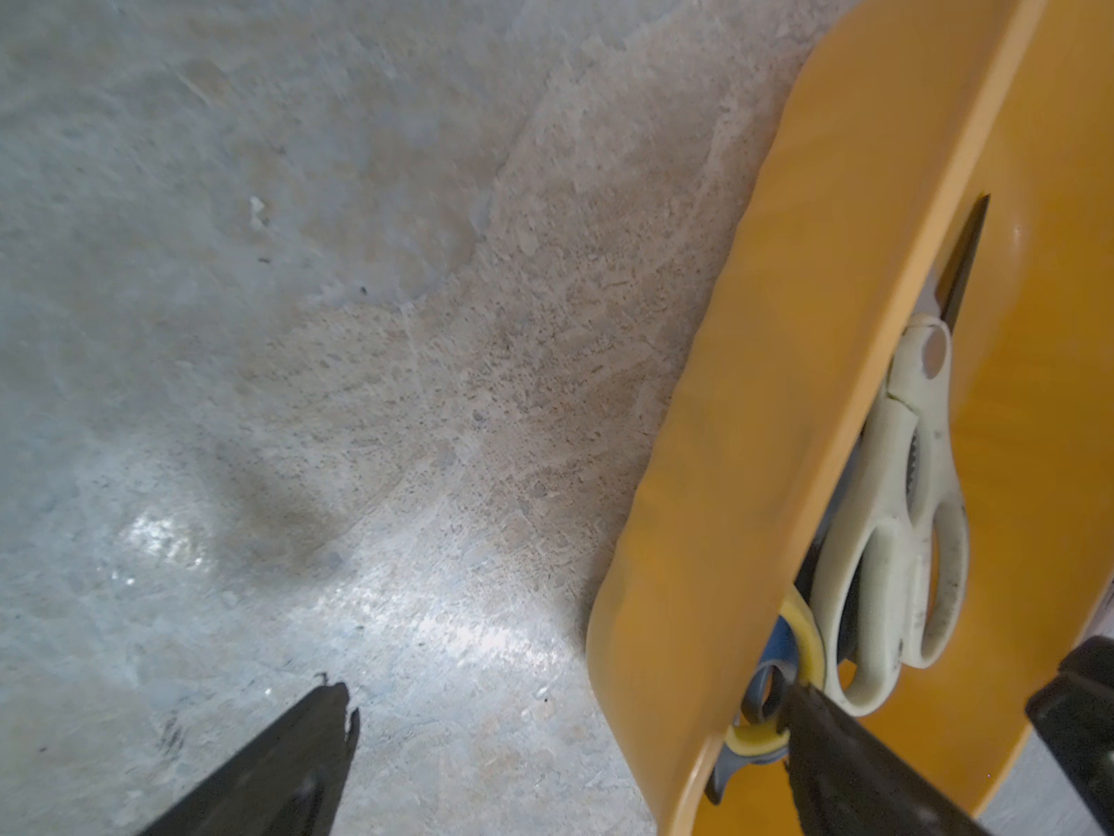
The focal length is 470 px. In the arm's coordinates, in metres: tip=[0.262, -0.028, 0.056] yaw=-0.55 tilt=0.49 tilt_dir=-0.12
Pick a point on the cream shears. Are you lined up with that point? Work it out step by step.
Cream shears: at (889, 507)
Where the gripper would land: (503, 586)
Error right in the picture ≈ 0.109 m
Error up in the picture ≈ 0.017 m
Picture right, in the arm's axes = (cos(yaw), sin(yaw)) = (cos(-0.55), sin(-0.55)) = (0.853, -0.523)
Picture up, in the arm's axes = (-sin(yaw), cos(yaw)) = (0.523, 0.853)
Move = error right × picture right + error up × picture up = 0.109 × (0.853, -0.523) + 0.017 × (0.523, 0.853) = (0.102, -0.043) m
New position = tip + move = (0.262, -0.028) + (0.102, -0.043) = (0.364, -0.071) m
Length of the move = √(0.102² + (-0.043)²) = 0.111 m
Lined up (within 0.02 m)? 0.111 ≥ 0.02, so no
